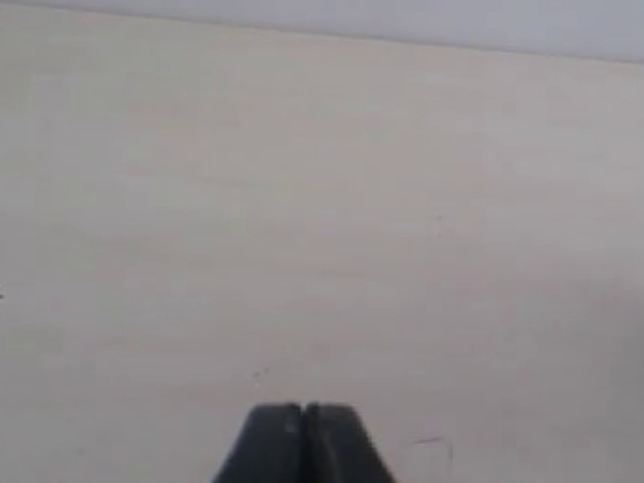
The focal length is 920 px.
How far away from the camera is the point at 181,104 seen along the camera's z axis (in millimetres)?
582

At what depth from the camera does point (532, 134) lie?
0.585 metres

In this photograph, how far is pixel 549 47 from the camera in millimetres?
693

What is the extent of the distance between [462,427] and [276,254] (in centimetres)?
13.5

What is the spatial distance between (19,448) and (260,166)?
0.754ft

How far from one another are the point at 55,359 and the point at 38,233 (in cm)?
9.3

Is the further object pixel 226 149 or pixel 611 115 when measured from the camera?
pixel 611 115

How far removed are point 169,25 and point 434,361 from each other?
0.385m

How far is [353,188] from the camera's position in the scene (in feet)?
1.689

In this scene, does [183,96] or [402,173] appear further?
[183,96]

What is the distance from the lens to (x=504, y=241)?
485 mm

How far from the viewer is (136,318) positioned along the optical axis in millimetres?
413

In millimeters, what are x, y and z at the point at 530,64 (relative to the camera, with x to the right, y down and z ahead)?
(151, -128, 671)

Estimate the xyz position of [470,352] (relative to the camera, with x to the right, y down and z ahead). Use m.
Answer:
(0.066, 0.049, 0.412)

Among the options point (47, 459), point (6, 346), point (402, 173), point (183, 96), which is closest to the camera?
point (47, 459)

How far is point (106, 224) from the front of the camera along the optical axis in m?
0.470

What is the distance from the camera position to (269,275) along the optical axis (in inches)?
17.56

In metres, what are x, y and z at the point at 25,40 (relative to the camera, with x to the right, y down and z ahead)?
(-0.207, -0.140, 0.642)

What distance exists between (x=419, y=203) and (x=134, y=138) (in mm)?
173

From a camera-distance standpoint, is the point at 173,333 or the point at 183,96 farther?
the point at 183,96

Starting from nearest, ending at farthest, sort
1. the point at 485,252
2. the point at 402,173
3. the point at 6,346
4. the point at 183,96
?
the point at 6,346 < the point at 485,252 < the point at 402,173 < the point at 183,96

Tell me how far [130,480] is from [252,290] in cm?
12.1

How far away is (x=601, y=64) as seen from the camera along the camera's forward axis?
0.681 metres
